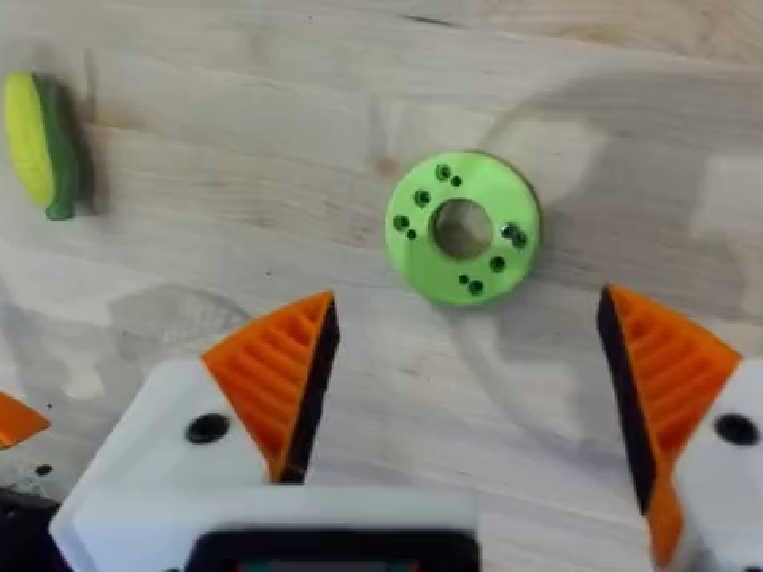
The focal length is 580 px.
direct distance the green disc at [460, 228]–the vegetable at [42, 143]: 25.9 centimetres
the vegetable longest dimension: 9.1 centimetres
the vegetable camera distance: 35.2 centimetres
